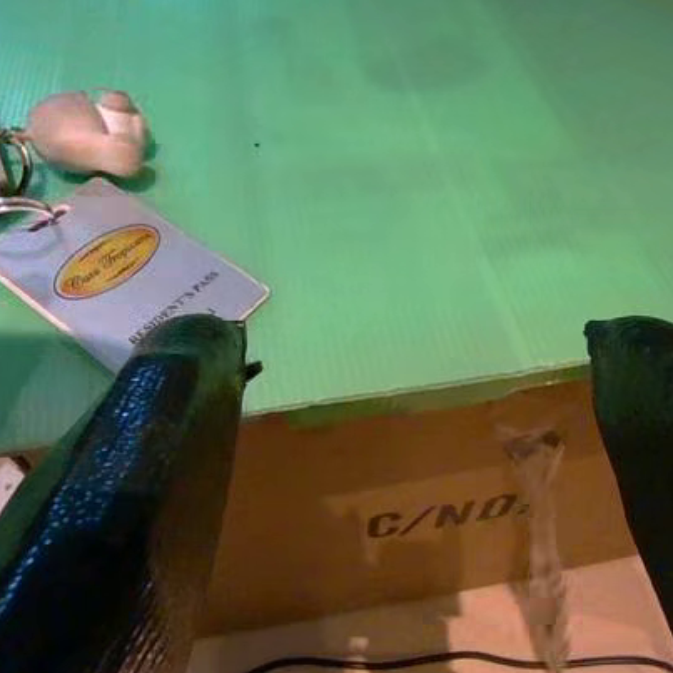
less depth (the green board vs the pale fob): The pale fob.
